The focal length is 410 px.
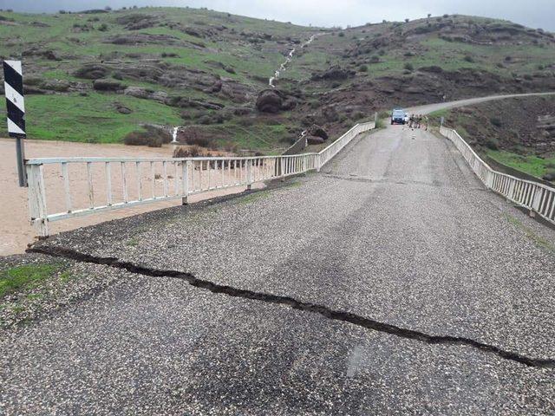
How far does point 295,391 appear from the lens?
2.76m

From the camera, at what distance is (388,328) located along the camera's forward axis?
3670 millimetres

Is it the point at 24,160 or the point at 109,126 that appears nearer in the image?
the point at 24,160

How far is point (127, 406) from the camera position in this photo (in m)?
2.54

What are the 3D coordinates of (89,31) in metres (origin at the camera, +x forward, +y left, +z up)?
(77.31, 35.79, 33.64)

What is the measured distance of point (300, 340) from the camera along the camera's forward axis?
11.1 feet

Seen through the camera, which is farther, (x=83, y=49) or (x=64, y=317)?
(x=83, y=49)

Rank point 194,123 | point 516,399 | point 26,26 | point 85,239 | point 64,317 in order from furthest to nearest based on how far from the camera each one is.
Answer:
point 26,26 > point 194,123 > point 85,239 > point 64,317 > point 516,399

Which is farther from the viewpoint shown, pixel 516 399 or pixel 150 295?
pixel 150 295

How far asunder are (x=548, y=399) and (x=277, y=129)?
41.3 m

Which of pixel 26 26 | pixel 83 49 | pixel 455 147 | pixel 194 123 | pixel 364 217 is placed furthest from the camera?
pixel 26 26

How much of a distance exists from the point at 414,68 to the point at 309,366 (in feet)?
232

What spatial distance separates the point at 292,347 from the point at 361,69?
6839cm

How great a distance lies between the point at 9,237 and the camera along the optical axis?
8367 millimetres

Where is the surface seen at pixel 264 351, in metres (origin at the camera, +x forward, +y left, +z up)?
(3.19, 0.11, -1.13)

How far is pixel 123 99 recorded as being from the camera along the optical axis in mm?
41844

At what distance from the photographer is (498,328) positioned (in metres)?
3.80

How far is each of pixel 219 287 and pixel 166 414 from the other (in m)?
1.86

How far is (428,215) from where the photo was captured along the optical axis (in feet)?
30.3

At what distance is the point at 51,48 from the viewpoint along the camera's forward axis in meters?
58.0

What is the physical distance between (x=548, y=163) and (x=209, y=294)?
4279 centimetres

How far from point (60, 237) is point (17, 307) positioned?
203 centimetres

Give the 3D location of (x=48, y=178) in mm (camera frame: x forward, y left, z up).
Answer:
(14938, 8447, 1102)
